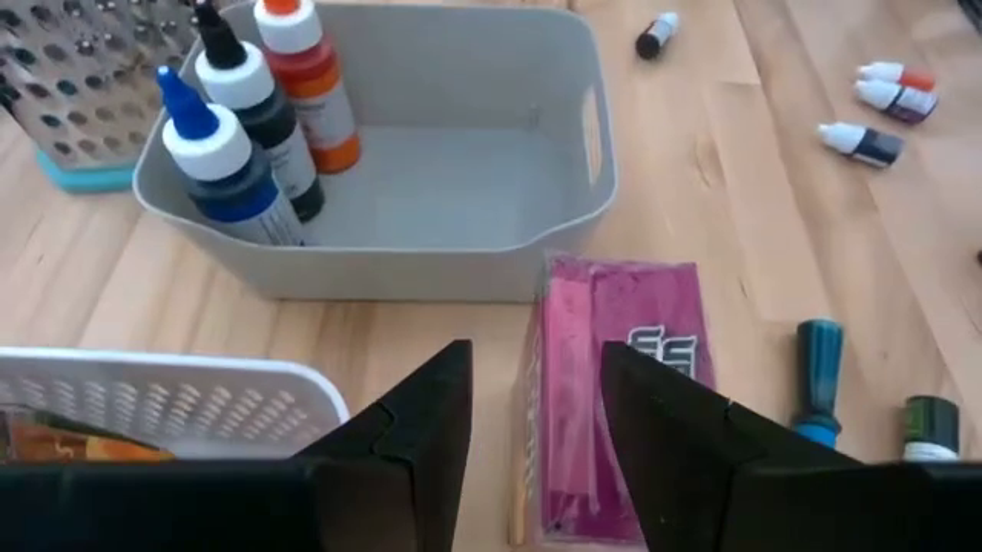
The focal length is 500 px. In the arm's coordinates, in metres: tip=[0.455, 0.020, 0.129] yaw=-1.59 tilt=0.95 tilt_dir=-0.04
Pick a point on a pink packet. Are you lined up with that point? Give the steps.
Pink packet: pixel (573, 390)
Going straight down, the gripper lands at: (536, 389)
Error right in the image ~ 0.009 m
Error up in the image ~ -0.001 m
Image right, in the arm's axes = (cos(yaw), sin(yaw)) = (cos(-1.59), sin(-1.59)) = (-0.019, -1.000)
Image up, in the arm's axes = (-sin(yaw), cos(yaw)) = (1.000, -0.019)
Move = error right * image right + error up * image up = 0.009 * (-0.019, -1.000) + (-0.001) * (1.000, -0.019) = (-0.001, -0.009) m
New position = tip + move = (0.455, 0.020) + (-0.001, -0.009) = (0.454, 0.011) m
Distance to move = sqrt((-0.001)**2 + (-0.009)**2) = 0.009 m
Lined up (within 0.02 m)? 0.009 < 0.02, so yes
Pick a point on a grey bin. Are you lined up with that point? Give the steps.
Grey bin: pixel (447, 170)
Going straight down, the gripper lands at: (536, 389)
Error right in the image ~ -0.036 m
Error up in the image ~ 0.180 m
Image right, in the arm's axes = (cos(yaw), sin(yaw)) = (cos(-1.59), sin(-1.59)) = (-0.019, -1.000)
Image up, in the arm's axes = (-sin(yaw), cos(yaw)) = (1.000, -0.019)
Move = error right * image right + error up * image up = -0.036 * (-0.019, -1.000) + 0.180 * (1.000, -0.019) = (0.181, 0.033) m
New position = tip + move = (0.455, 0.020) + (0.181, 0.033) = (0.636, 0.053) m
Distance to move = sqrt(0.181**2 + 0.033**2) = 0.184 m
Lined up (within 0.02 m)? 0.184 >= 0.02, so no
